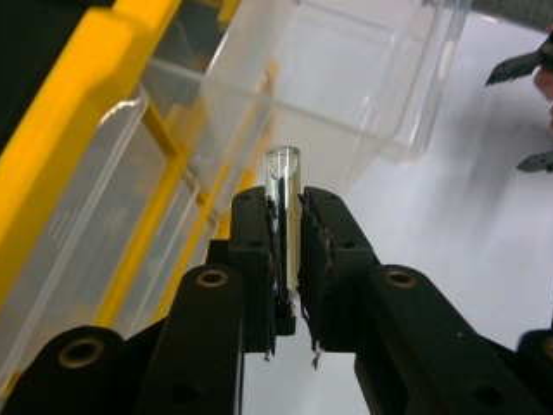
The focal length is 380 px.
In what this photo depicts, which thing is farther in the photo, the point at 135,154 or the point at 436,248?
the point at 436,248

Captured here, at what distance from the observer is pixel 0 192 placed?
0.10 meters

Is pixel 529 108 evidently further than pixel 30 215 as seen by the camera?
Yes

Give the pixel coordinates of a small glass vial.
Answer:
(282,185)

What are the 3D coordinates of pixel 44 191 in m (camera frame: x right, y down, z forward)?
(-0.066, -0.005, 0.102)

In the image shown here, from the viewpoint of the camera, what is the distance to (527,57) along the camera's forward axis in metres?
0.34

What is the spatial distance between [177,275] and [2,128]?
199mm

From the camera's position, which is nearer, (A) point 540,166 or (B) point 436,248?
(A) point 540,166

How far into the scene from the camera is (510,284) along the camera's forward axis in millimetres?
409

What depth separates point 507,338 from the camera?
0.39 metres

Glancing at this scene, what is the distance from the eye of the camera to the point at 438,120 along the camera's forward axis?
0.46 m

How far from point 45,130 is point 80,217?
0.105ft

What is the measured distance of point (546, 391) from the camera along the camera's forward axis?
0.06 meters

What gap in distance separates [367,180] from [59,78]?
369mm

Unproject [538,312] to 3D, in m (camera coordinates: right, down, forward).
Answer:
(0.267, 0.107, 0.402)

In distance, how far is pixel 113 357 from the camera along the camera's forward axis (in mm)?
56

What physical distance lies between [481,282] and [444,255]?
1.76 inches

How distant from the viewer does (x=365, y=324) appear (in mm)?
77
